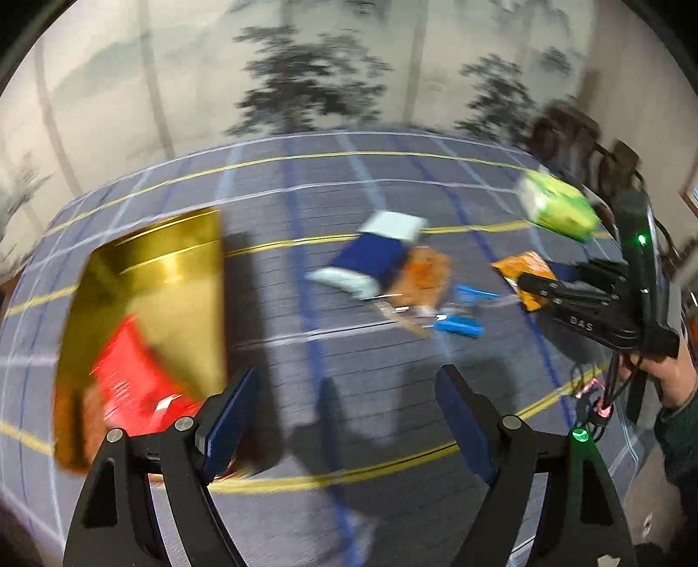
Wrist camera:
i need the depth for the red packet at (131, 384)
12.2 cm
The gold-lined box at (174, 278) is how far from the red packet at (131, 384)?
14.3 cm
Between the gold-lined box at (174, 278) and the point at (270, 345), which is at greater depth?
the gold-lined box at (174, 278)
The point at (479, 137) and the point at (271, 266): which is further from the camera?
the point at (479, 137)
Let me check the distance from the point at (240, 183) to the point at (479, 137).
118.4 cm
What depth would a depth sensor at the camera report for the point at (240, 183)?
34.6 cm
